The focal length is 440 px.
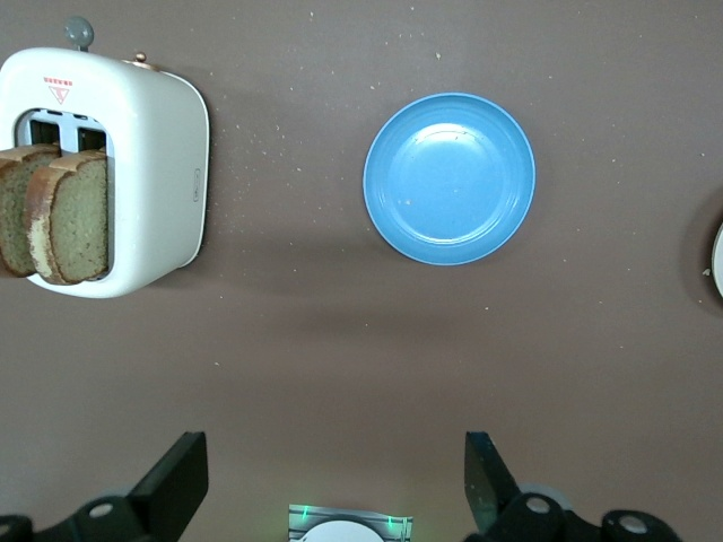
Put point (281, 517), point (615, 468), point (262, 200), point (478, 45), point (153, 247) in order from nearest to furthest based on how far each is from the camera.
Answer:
point (153, 247), point (478, 45), point (262, 200), point (615, 468), point (281, 517)

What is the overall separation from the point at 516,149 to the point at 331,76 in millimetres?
229

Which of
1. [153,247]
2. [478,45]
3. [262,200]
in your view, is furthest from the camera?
[262,200]

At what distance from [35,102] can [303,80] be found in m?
0.26

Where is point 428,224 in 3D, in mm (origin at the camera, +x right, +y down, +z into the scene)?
(78, -64, 539)

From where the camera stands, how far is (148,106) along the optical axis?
387 mm

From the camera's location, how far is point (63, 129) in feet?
1.24

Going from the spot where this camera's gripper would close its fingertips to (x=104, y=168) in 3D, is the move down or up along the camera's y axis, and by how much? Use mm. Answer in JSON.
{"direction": "up", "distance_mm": 156}

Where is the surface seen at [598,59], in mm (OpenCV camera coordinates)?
(261, -243, 486)

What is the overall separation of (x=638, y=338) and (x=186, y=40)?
26.56 inches

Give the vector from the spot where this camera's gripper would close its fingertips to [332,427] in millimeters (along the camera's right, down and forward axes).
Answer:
(-38, 159, 474)

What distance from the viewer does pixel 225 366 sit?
0.62 m

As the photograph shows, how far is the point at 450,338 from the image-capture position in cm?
59.0

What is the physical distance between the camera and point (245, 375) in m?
0.62

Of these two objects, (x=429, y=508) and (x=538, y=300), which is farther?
(x=429, y=508)

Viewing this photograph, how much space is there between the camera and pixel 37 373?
24.81 inches

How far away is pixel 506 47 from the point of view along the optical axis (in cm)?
48.7

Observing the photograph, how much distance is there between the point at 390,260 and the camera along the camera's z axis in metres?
0.56

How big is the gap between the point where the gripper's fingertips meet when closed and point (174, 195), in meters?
0.37

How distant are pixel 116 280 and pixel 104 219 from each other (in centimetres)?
5.8

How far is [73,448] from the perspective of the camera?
2.192ft

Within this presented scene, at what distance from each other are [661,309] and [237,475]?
2.130ft

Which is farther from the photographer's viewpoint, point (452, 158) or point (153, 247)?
point (452, 158)

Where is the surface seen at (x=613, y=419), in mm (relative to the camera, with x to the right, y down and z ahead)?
(353, 205, 617)

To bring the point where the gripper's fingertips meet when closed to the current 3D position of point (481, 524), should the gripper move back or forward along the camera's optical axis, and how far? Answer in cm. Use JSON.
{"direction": "back", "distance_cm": 3.8}

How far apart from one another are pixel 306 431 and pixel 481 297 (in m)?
0.32
